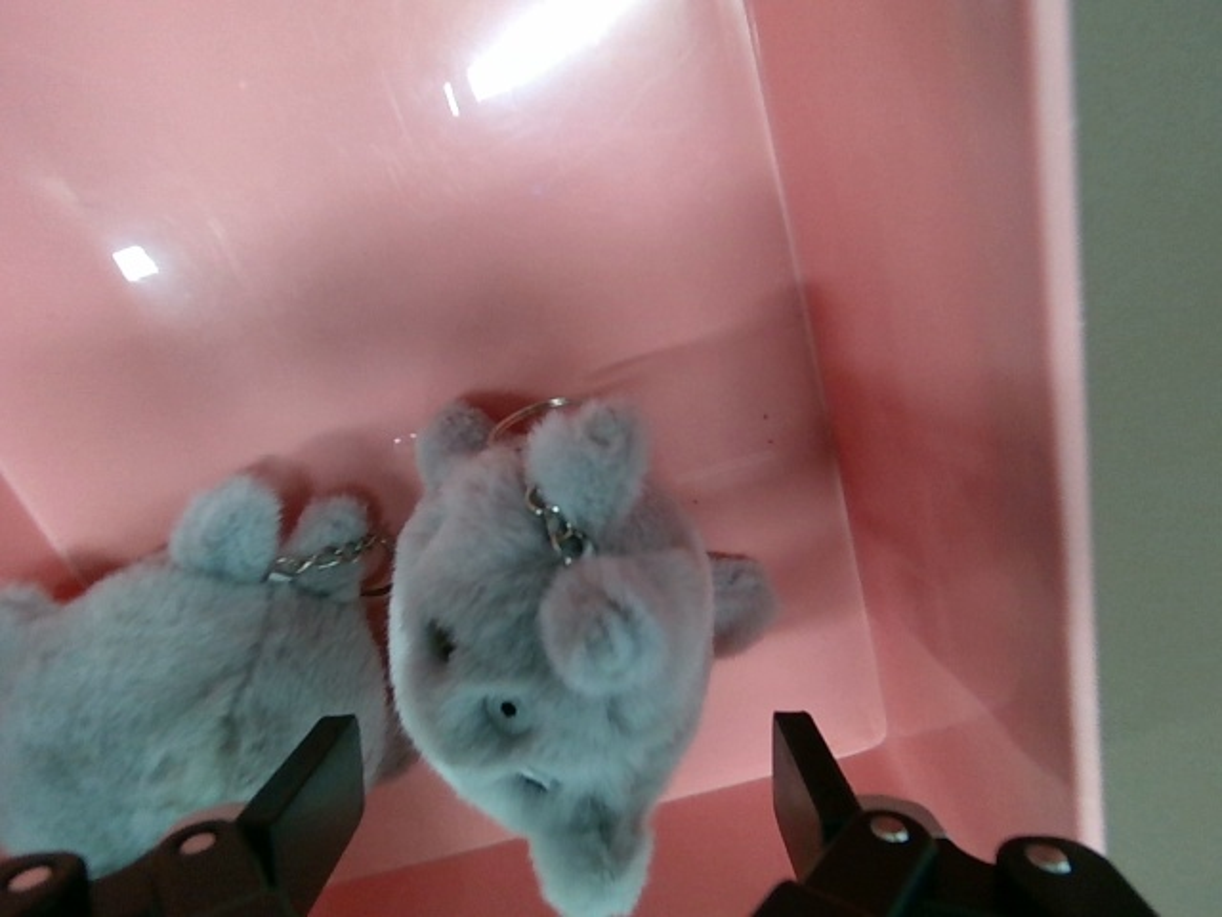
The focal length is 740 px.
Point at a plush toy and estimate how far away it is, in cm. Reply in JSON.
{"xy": [562, 606], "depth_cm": 12.0}
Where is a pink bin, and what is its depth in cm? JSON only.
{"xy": [778, 220], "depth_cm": 17.8}
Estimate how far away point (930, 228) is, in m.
0.115
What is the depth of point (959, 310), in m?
0.115
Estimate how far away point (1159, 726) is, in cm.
25.2
